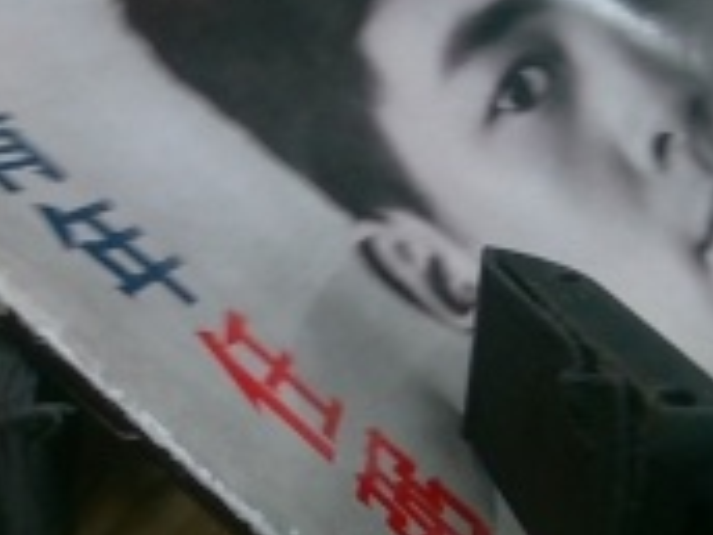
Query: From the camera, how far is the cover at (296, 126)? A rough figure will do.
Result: Estimated at 13cm.
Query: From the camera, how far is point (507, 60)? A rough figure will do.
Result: Estimated at 15cm.
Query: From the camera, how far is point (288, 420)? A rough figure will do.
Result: Estimated at 9cm.
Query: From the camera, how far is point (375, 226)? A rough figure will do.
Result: Estimated at 12cm.
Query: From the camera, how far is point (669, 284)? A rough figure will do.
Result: Estimated at 14cm.
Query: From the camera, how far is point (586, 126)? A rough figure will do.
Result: Estimated at 16cm.
